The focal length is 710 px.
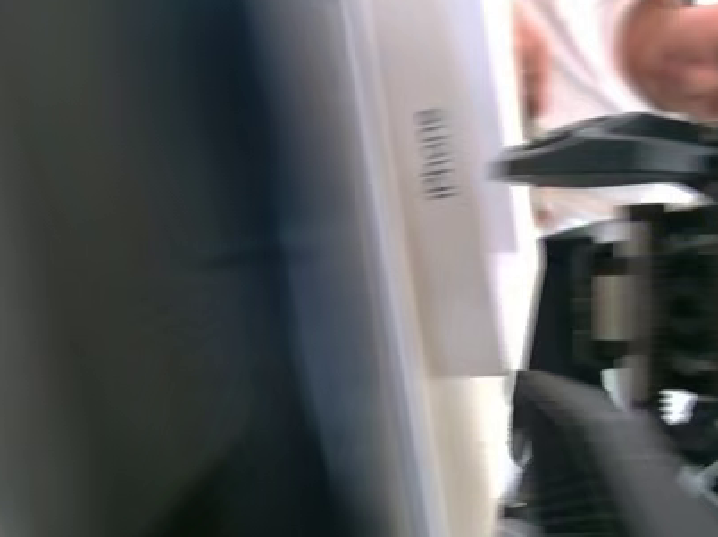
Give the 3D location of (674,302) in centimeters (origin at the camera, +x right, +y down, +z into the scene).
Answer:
(8.5, 0.9, 18.9)

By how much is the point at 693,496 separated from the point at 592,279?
145mm

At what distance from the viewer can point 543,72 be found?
0.837 m

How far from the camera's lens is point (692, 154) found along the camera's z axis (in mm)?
173

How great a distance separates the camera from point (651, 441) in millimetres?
73

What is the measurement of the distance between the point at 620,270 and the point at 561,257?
0.023m

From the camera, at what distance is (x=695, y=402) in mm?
187

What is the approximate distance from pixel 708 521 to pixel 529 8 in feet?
3.000

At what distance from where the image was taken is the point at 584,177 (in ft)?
0.540

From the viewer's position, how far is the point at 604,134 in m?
0.160

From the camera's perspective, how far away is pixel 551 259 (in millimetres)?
221

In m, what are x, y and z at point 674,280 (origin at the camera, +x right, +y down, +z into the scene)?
(0.084, 0.003, 0.189)

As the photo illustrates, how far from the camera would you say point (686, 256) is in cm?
18.6

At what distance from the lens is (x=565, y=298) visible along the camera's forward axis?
0.214 metres

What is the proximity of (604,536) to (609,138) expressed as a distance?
4.54 inches

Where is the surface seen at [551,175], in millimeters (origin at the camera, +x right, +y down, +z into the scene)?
(43, -21, 161)
